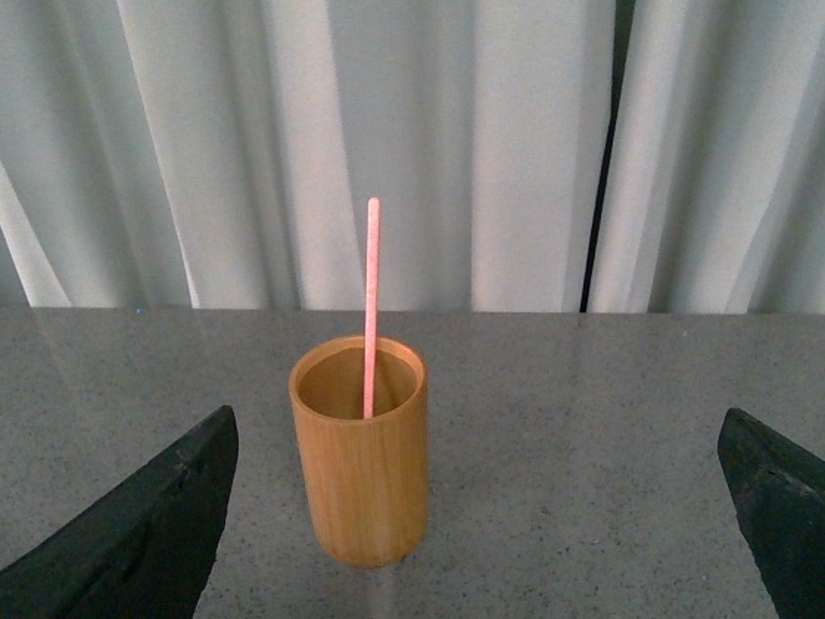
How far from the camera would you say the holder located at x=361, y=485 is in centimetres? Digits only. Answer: 33.7
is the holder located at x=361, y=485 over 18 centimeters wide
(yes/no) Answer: no
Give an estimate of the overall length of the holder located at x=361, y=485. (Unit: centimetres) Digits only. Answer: 14.6
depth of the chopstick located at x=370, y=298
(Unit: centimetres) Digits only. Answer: 36.9
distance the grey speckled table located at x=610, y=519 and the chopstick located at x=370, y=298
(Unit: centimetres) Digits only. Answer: 23.1
